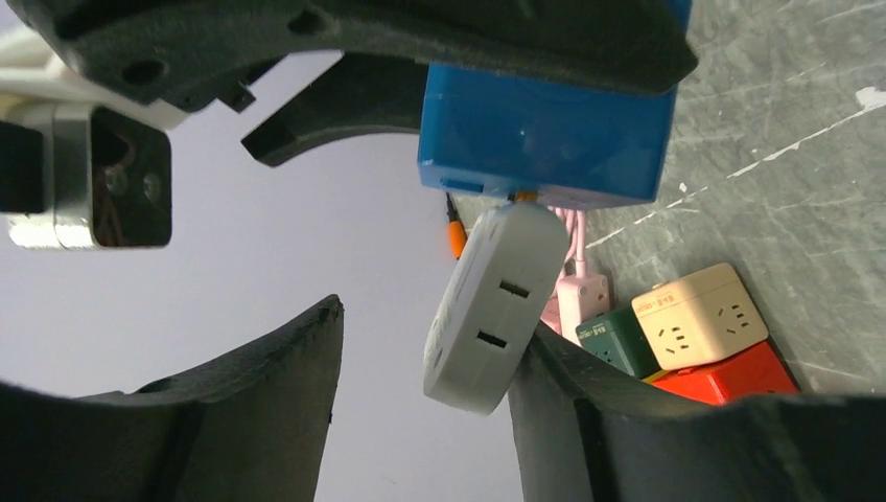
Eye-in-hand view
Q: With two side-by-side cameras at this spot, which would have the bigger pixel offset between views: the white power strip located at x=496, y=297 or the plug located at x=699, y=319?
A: The white power strip
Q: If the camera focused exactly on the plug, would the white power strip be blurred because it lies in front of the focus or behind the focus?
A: In front of the focus
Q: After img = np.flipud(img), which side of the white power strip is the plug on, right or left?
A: Right
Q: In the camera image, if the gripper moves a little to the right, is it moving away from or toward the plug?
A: Toward
